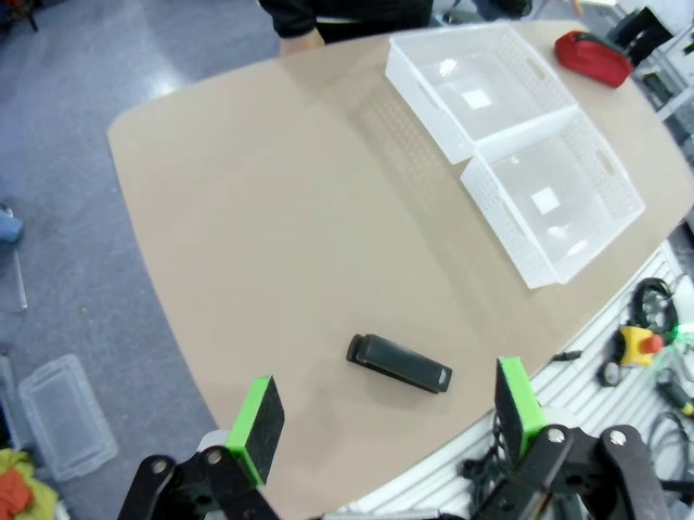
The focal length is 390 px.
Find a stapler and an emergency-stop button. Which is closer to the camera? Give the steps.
Stapler: at (397, 363), depth ≈ 41.1 cm
Emergency-stop button: at (645, 345), depth ≈ 61.3 cm
Depths: 41.1 < 61.3
Closer to the camera: stapler
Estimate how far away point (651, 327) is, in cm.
69.9
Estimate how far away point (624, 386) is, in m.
0.67
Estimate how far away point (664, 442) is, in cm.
63.8
